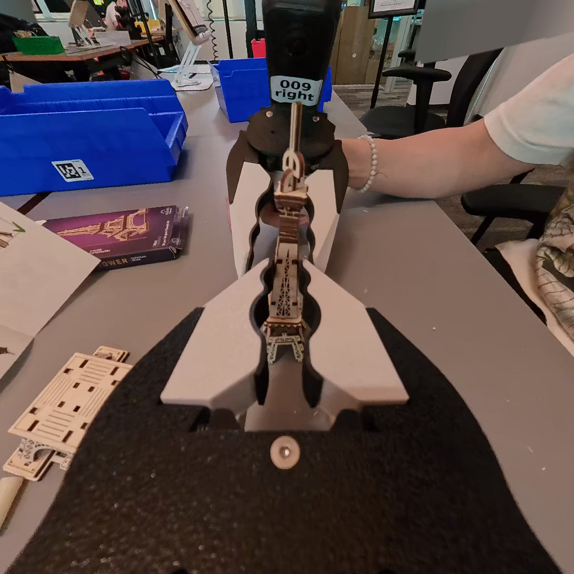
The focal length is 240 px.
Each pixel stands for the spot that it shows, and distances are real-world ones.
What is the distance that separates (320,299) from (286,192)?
0.170 ft

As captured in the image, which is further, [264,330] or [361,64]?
[361,64]

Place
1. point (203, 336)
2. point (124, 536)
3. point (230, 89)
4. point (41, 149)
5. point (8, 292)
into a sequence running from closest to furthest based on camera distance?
point (124, 536) → point (203, 336) → point (8, 292) → point (41, 149) → point (230, 89)

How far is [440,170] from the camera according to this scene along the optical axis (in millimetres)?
310

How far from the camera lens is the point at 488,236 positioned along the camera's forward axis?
1419 millimetres

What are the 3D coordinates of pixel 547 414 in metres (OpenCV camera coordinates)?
(0.177, 0.086, 0.164)

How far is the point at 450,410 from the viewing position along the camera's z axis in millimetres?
62

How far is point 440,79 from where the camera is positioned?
0.889 m

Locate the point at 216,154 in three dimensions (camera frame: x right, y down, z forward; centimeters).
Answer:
(-14.0, -26.2, 47.7)

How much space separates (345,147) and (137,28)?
475.3cm

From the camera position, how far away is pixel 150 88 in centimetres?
45.2

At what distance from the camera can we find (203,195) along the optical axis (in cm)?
36.9

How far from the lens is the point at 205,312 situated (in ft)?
0.307

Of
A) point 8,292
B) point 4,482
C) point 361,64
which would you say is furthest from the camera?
point 361,64

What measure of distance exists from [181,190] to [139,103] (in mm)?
246

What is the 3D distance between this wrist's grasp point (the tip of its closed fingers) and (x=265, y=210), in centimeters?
10.1

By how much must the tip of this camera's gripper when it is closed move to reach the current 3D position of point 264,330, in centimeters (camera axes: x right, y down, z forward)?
(-1.5, 4.3, 0.8)

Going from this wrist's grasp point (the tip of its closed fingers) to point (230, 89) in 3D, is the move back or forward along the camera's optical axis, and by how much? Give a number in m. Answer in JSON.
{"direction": "forward", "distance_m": 0.424}

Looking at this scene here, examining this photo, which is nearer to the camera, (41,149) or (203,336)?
(203,336)

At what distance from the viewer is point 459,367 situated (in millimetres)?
186

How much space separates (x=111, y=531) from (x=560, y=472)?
22.8 centimetres

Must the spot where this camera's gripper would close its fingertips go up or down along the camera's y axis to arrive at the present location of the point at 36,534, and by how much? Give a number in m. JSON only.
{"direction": "down", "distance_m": 0.058}

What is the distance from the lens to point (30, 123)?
304 mm

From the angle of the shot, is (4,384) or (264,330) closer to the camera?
(264,330)

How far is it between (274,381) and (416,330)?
12.9 centimetres

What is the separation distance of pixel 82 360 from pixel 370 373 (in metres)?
0.180

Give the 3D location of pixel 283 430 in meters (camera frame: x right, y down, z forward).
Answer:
(-0.002, 0.096, 0.161)
